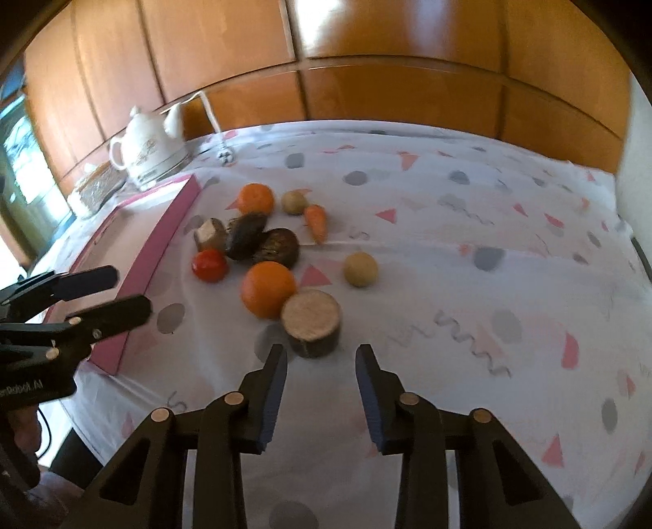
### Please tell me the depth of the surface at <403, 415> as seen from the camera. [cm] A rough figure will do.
7 cm.

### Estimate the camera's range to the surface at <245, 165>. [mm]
Approximately 348 mm.

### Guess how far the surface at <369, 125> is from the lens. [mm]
That's 399 mm.

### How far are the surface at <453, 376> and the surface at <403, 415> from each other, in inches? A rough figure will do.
Roughly 3 in in a straight line.

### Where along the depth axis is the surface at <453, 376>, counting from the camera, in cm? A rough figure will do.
It's about 13 cm away.

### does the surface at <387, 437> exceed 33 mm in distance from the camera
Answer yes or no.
yes

